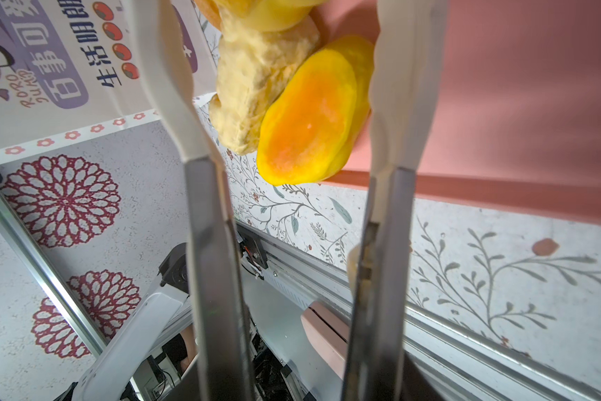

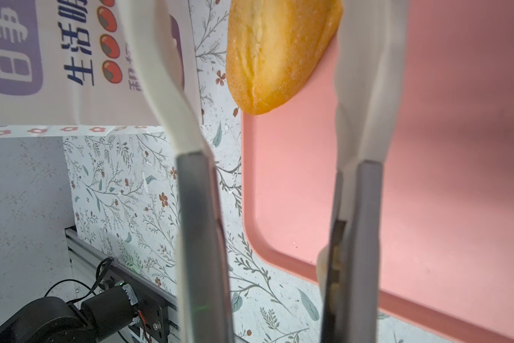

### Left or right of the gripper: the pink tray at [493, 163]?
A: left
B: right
B: right

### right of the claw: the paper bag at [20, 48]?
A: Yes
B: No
B: No

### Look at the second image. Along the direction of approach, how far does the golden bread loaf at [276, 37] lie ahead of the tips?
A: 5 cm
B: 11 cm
B: 11 cm

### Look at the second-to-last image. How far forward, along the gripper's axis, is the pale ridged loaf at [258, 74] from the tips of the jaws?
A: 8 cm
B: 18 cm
A: 8 cm

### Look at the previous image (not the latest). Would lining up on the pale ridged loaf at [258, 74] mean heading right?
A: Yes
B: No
B: No

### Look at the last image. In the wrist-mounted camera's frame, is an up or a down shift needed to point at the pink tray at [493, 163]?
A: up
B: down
A: up

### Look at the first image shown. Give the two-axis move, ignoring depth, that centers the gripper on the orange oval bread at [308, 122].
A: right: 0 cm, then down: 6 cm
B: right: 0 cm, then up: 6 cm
B: right: 0 cm, then up: 6 cm

